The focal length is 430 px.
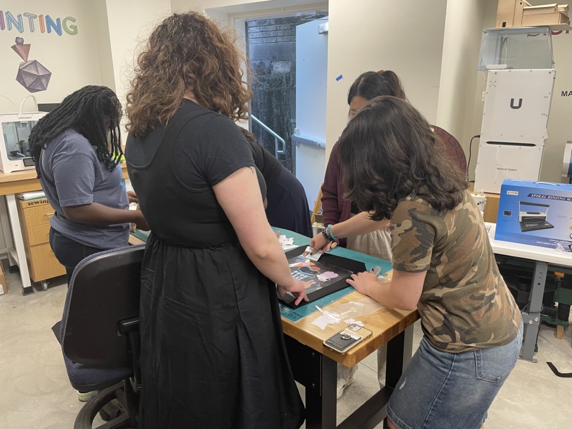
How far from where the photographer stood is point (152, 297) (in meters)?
1.17

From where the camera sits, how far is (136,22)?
12.4 feet

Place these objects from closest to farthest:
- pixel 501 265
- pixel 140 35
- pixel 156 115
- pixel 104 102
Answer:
pixel 156 115
pixel 104 102
pixel 501 265
pixel 140 35

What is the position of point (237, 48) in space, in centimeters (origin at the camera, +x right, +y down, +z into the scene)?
(-13, -44, 113)

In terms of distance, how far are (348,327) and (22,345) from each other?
2.29 m

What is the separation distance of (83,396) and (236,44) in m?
1.86

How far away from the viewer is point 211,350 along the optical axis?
110 centimetres

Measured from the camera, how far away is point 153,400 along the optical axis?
120 cm

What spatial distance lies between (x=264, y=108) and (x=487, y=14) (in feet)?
6.79

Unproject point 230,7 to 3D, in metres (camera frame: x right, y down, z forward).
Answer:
(-0.47, -1.73, 3.60)

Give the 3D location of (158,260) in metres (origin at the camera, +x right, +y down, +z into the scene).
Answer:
(-0.34, 0.12, 1.14)

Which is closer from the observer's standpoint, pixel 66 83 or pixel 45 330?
pixel 45 330

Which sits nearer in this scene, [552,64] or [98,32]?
[552,64]

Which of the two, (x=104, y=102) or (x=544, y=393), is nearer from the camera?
(x=104, y=102)

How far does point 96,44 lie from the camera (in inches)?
153

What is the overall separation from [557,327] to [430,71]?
1732mm

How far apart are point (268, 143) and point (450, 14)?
78.3 inches

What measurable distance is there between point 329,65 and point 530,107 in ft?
4.60

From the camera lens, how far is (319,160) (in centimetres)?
376

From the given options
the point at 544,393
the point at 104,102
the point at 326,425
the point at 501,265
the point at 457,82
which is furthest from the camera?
the point at 457,82

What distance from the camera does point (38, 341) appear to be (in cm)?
260

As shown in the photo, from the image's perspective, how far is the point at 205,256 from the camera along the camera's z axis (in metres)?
1.07

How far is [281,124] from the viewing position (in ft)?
13.3
